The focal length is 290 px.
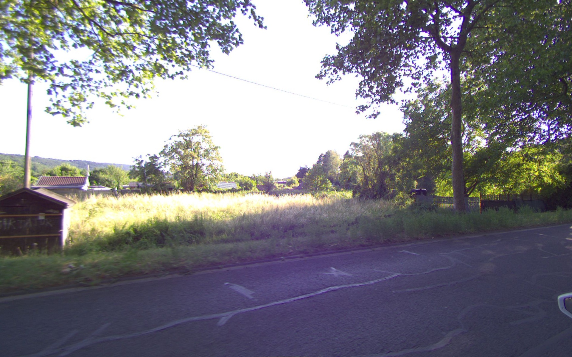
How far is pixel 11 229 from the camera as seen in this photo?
33.4 feet

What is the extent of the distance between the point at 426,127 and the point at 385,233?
75.3 ft

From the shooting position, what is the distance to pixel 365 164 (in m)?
33.0

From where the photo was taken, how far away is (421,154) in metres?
26.9

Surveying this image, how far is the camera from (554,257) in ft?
19.4

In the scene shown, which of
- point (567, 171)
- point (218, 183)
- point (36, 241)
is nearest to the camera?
point (36, 241)

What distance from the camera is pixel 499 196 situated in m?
27.4

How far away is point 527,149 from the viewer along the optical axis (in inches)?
1004

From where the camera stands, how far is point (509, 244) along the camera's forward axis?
280 inches

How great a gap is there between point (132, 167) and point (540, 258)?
44942mm

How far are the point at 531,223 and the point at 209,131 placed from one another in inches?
1679

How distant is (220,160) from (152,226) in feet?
122

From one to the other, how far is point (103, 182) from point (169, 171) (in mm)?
12749

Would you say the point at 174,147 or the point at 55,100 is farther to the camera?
the point at 174,147

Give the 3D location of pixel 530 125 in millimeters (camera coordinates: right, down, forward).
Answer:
(20891, -4544, 25281)

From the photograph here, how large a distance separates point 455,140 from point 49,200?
50.8ft

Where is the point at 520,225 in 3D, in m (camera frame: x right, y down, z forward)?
(8.19, 1.51, 10.33)

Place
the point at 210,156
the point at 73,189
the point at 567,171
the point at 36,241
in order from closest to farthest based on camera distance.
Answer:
the point at 36,241, the point at 567,171, the point at 73,189, the point at 210,156

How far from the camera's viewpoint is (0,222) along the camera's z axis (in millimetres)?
10055

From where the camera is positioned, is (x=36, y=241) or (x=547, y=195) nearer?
(x=36, y=241)

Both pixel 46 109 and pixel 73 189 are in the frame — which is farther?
pixel 73 189

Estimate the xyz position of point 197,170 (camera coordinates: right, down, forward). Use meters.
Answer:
(-14.39, -1.51, 46.34)

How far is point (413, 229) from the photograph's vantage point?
25.7 ft
